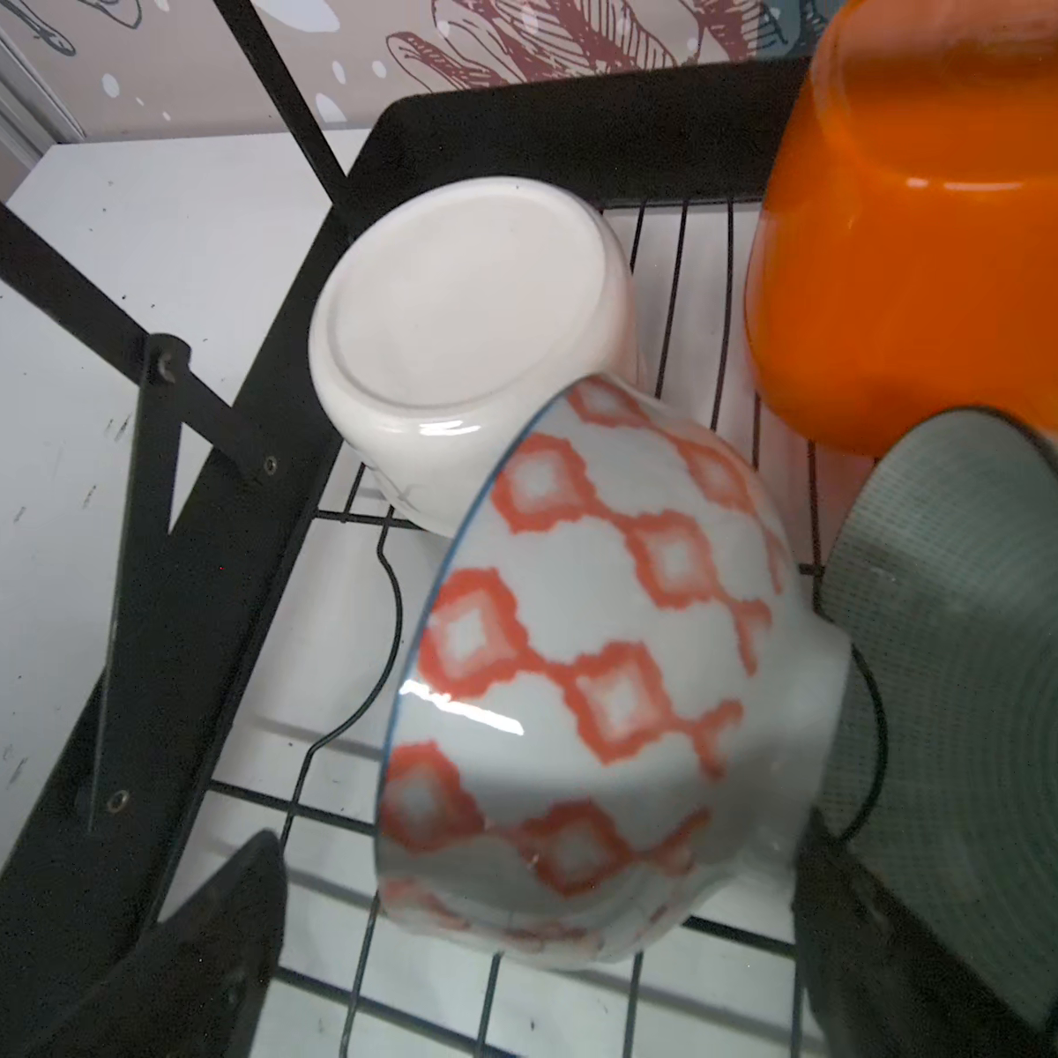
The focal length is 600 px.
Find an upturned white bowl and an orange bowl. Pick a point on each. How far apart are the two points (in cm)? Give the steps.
Upturned white bowl: at (468, 320), depth ≈ 17.3 cm
Orange bowl: at (982, 210), depth ≈ 12.4 cm
Offset in the image plane ≈ 11.4 cm
Depth offset = 17.3 − 12.4 = 4.9 cm
Straight-line distance = √(offset in the image plane² + depth offset²) = √(11.4² + 4.9²) = 12.4 cm
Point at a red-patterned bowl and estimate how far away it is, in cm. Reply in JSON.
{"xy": [596, 659], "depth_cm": 8.1}
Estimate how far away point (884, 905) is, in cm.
7.5
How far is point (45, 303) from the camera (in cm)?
12.5
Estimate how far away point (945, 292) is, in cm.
13.8
